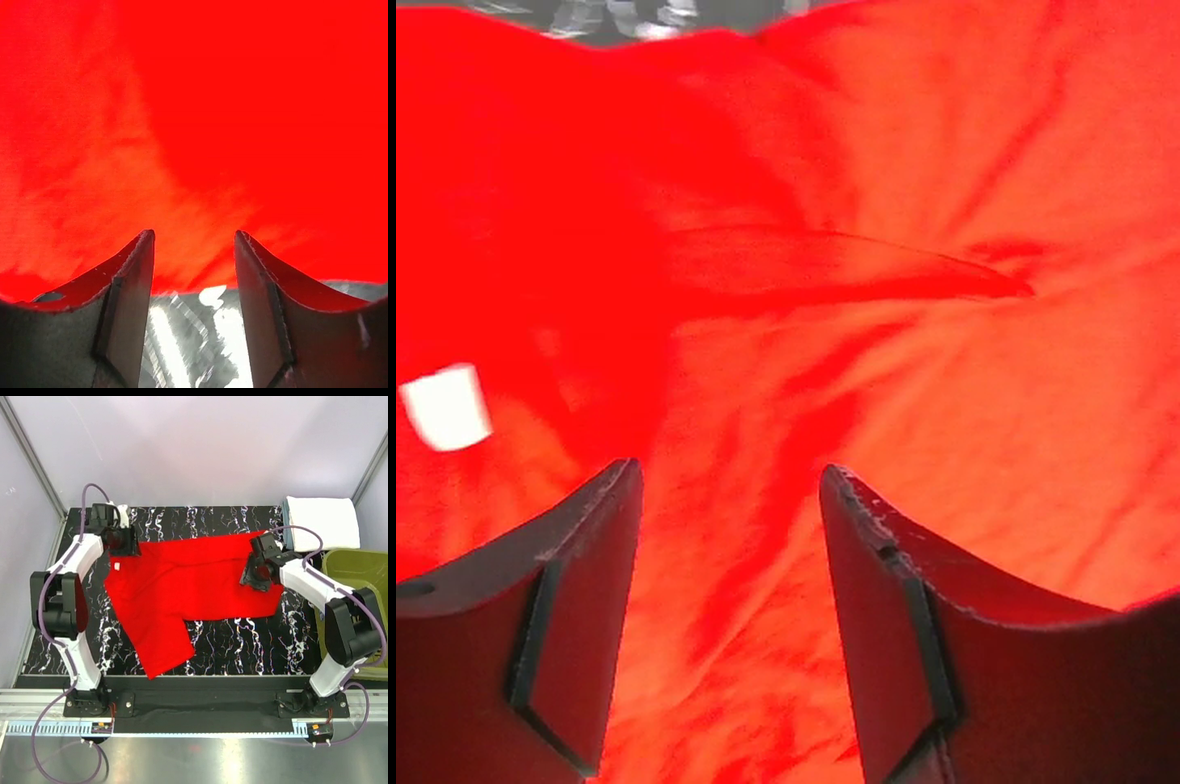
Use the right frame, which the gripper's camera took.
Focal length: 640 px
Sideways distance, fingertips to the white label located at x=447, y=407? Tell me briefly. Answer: About 99mm left, I think.
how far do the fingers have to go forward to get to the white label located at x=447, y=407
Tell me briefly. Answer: 57mm or so.
